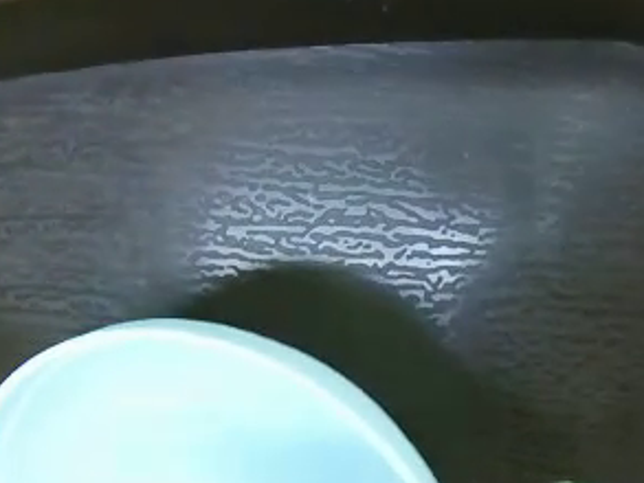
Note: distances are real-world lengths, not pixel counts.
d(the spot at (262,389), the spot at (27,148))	10 cm.
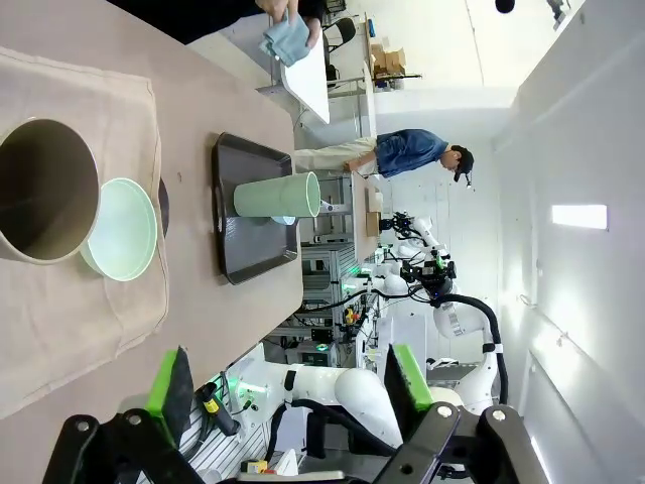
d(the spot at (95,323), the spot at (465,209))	484 cm.
